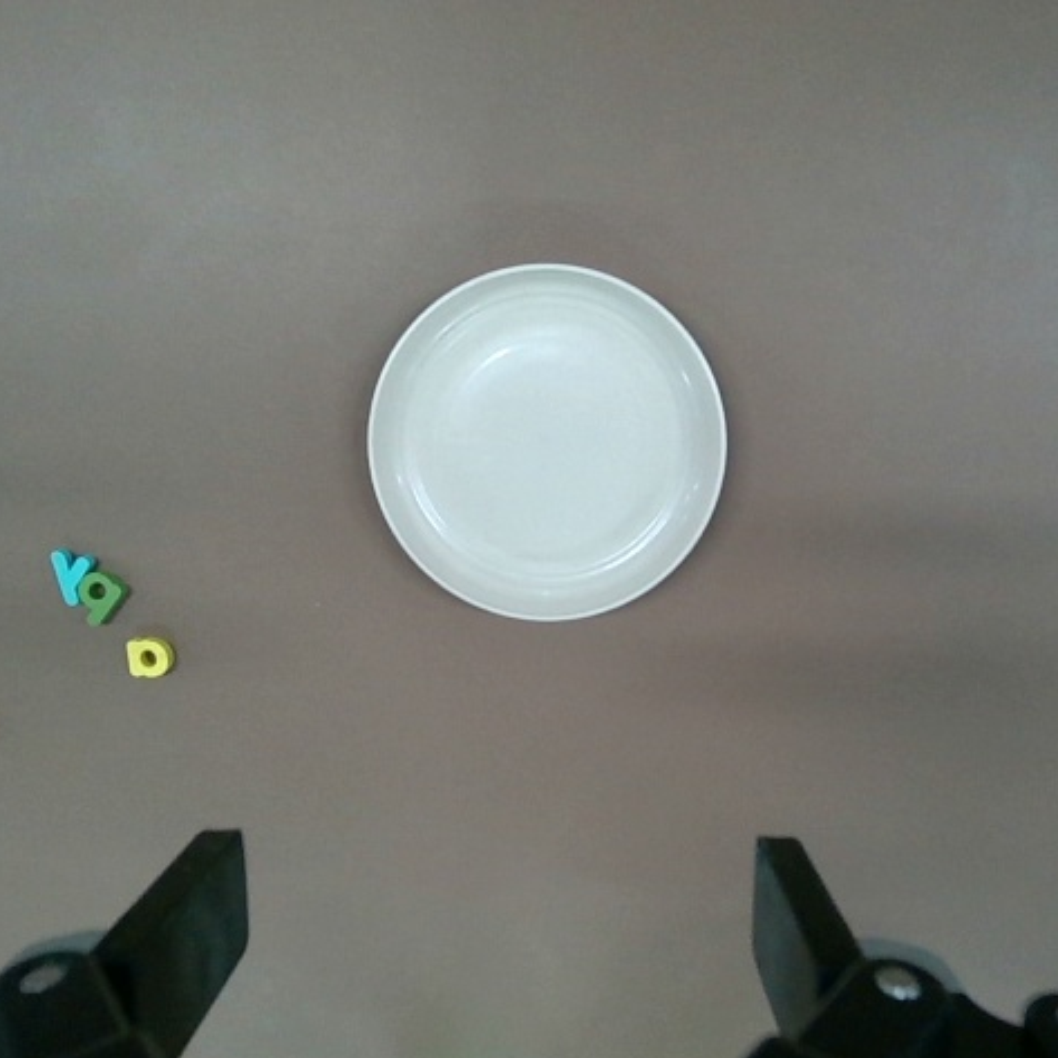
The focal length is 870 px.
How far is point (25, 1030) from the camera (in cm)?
9.7
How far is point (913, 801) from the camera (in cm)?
55.2
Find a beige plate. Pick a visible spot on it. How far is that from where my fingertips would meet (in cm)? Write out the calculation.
Where the fingertips would meet: at (507, 855), depth: about 16.4 cm
Beige plate: at (549, 441), depth: about 49.8 cm
Forward = object depth - fingertip depth = 49.8 - 16.4 = 33.4 cm
Right of the fingertips: about 0.2 cm
Down from the fingertips: about -11.6 cm
Distance = sqrt(forward^2 + right^2 + down^2) = sqrt(33.4^2 + 0.2^2 + (-11.6)^2) = 35.4 cm
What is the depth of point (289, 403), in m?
0.502
